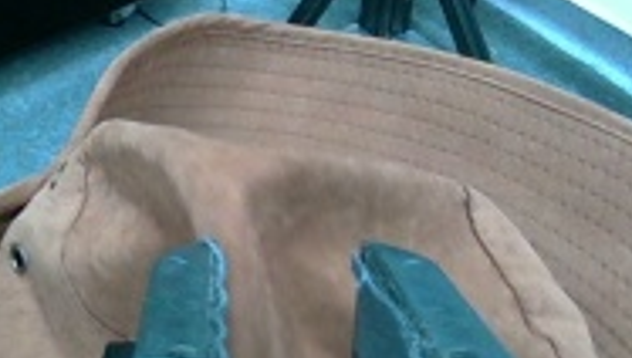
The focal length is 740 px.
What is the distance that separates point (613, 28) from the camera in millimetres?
1622

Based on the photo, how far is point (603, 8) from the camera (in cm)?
162.4

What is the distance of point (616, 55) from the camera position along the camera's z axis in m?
1.638

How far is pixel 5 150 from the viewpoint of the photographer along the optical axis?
137.6cm

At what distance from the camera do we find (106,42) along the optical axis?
1.614 m

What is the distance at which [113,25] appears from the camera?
164.9 cm

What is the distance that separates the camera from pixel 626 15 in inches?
62.63

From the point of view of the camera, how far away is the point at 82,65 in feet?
5.094
